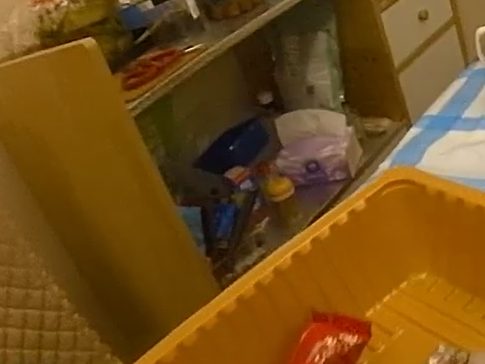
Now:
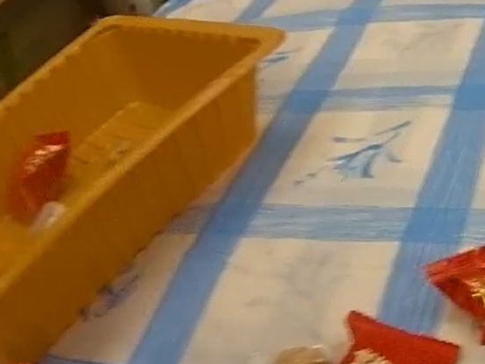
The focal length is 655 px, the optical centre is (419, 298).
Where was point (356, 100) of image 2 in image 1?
out of view
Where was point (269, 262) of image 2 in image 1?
out of view
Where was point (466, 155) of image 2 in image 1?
out of view
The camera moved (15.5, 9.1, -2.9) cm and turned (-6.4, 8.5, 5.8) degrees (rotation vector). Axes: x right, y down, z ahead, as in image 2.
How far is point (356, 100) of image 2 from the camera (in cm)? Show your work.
Match in image 1: out of view, so can't triangulate
Estimated depth ≈ 39.4 cm
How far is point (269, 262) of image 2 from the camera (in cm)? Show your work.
Match in image 1: out of view, so can't triangulate
Estimated depth ≈ 31.7 cm
